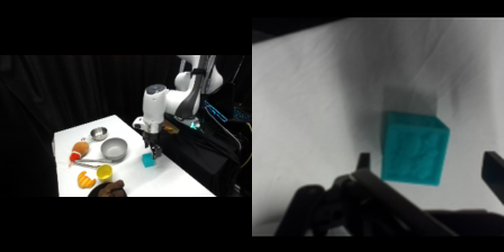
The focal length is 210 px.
(1) The spot at column 379, row 84 from the blue cube at column 414, row 148, distance?
Solution: 80 mm.
(2) depth check: the blue cube at column 414, row 148 vs the spot at column 395, row 51, which is farther
Solution: The spot at column 395, row 51.
(3) How far from the camera would you say the spot at column 464, row 157 is?
Solution: 235 mm.
